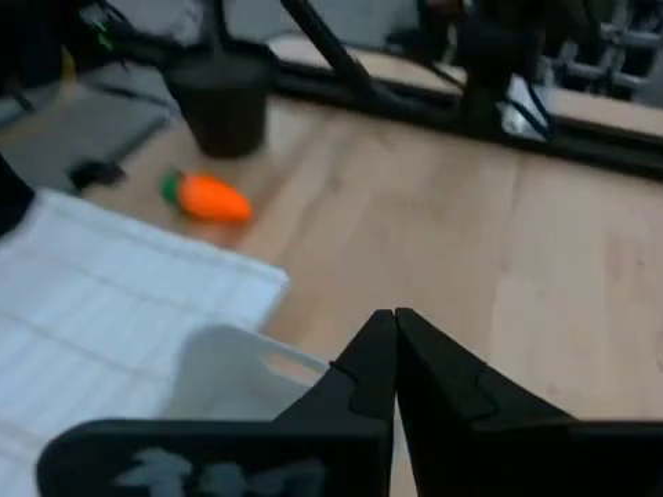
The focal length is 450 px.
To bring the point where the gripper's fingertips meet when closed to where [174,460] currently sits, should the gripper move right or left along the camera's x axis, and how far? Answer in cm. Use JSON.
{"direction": "left", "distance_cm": 2.7}

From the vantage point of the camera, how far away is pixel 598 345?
0.361 metres

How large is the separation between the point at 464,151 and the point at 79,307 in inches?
17.95

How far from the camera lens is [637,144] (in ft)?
1.844

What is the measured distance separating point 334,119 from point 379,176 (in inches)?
5.37

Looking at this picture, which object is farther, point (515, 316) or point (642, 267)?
point (642, 267)

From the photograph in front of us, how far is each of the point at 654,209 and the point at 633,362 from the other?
0.228 meters

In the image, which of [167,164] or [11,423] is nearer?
[11,423]

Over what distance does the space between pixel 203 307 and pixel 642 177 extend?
1.742 feet

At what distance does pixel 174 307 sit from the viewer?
37.1cm

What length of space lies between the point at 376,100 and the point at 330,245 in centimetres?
26.2

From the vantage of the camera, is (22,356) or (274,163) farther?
(274,163)

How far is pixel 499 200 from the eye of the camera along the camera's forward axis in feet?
1.613

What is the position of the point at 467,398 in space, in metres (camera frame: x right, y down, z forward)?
(0.019, 0.021, 0.061)

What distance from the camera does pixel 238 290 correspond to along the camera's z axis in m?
0.379

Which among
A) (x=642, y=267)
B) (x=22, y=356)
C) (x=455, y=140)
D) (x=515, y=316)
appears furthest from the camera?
(x=455, y=140)

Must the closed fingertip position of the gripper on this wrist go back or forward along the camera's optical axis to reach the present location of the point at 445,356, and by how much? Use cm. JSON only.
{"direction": "back", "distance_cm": 3.4}

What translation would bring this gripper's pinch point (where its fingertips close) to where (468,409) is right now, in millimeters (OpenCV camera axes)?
(3, 3, -51)

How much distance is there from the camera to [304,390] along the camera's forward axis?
11.01 inches

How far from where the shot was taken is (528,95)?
60.4 centimetres

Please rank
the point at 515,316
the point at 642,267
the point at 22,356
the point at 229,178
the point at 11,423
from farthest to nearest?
the point at 229,178 → the point at 642,267 → the point at 515,316 → the point at 22,356 → the point at 11,423

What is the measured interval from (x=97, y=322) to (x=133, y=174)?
21.1 centimetres

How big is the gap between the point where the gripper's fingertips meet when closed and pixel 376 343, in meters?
0.028

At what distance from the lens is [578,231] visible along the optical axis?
1.506 ft

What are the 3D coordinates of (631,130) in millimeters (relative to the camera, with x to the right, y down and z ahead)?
(404, -159, 575)

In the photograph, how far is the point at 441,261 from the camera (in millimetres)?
427

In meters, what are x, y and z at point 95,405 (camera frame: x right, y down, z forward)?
(-0.161, 0.107, 0.307)
